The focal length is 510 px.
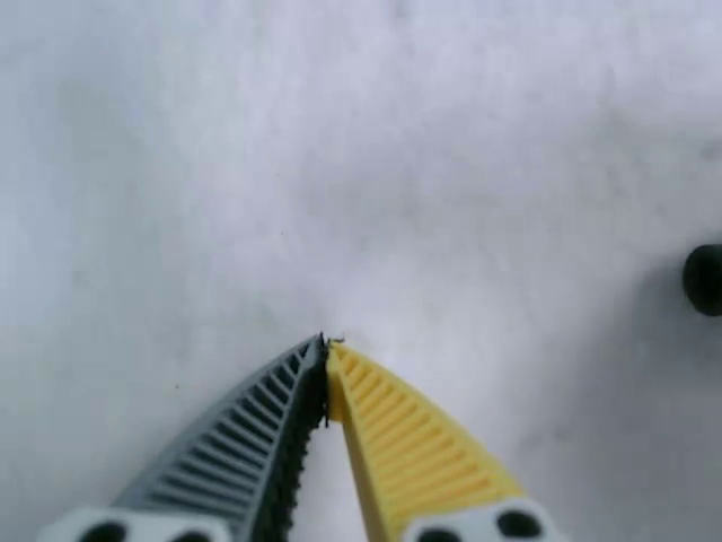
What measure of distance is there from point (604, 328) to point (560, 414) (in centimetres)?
2.5

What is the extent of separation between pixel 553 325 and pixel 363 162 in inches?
2.69

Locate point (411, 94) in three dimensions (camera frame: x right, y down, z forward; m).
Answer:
(0.014, -0.051, 0.147)

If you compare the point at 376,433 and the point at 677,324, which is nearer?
the point at 376,433

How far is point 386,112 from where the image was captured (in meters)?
0.15

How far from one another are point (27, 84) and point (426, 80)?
122 millimetres

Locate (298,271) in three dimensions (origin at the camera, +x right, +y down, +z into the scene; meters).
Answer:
(-0.018, 0.000, 0.143)

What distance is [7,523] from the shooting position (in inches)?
5.50

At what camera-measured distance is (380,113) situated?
5.77 inches

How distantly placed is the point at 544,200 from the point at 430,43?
5.6 centimetres

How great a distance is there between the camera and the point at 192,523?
68 millimetres

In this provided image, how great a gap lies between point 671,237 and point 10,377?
0.611 feet

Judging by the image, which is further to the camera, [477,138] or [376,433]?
[477,138]

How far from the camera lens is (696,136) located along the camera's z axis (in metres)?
0.14

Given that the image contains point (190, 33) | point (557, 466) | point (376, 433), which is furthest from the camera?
point (190, 33)

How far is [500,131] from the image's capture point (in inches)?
5.63

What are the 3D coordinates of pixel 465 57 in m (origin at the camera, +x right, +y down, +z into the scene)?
(0.029, -0.061, 0.147)

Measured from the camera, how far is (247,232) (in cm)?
14.5

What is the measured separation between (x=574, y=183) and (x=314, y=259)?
0.244 feet

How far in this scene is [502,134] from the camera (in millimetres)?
143

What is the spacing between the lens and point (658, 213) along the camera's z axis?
0.14 meters

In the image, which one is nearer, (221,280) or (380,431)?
(380,431)

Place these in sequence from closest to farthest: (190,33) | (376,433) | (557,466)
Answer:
(376,433)
(557,466)
(190,33)
